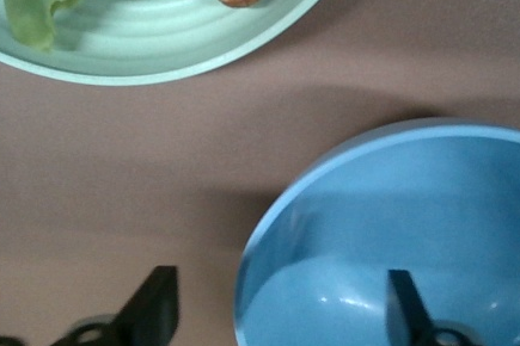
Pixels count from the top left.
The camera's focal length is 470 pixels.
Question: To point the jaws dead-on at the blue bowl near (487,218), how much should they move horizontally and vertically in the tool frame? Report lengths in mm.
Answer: 82 mm to the right and 23 mm up

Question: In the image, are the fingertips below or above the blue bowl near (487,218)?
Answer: below

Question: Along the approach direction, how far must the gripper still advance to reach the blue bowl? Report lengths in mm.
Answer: 26 mm

